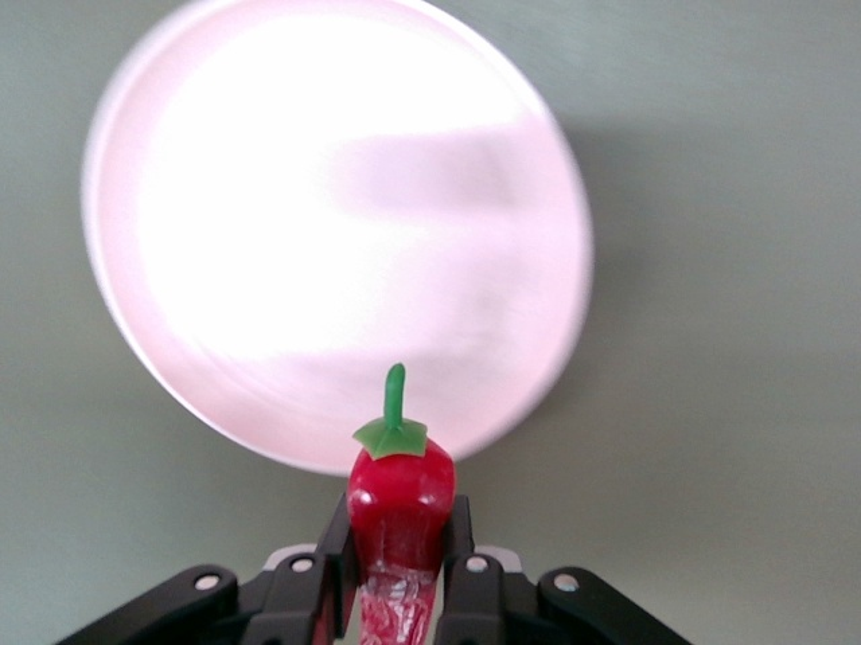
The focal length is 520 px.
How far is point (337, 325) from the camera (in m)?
0.23
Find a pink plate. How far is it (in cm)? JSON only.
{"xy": [332, 191], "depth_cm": 21.0}
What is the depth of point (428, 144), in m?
0.20
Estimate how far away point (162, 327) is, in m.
0.23
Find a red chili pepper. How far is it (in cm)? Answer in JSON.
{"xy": [401, 477], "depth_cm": 13.2}
